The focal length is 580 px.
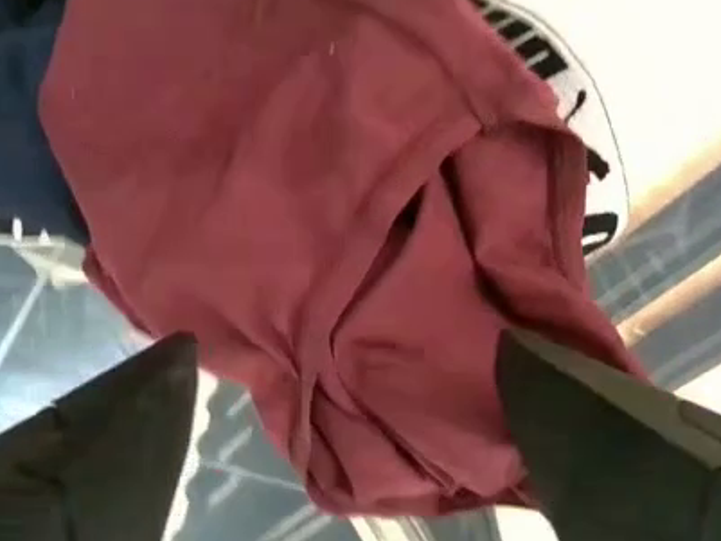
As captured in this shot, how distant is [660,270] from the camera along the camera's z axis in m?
0.264

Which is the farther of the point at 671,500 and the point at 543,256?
the point at 543,256

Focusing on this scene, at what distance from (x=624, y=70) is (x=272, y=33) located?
14.6cm

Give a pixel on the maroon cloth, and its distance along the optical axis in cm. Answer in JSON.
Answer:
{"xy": [310, 211], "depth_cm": 12.7}

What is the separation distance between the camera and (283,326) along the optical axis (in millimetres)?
126

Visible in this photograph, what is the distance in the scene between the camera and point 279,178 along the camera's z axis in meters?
0.129

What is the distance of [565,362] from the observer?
94 mm

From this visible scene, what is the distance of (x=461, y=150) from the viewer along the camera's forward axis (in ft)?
0.414

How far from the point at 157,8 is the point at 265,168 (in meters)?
0.050

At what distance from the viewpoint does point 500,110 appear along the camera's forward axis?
124mm

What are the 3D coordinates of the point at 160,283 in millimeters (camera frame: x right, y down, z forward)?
(-47, 3, 133)

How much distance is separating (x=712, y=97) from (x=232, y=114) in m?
0.187

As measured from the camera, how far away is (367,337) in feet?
0.412

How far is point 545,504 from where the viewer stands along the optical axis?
9.5 cm

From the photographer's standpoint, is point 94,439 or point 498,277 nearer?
point 94,439

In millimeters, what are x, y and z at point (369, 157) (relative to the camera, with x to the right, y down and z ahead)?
(2, -24, 124)

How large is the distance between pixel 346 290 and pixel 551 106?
0.058 meters

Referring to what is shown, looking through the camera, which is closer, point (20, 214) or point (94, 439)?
point (94, 439)
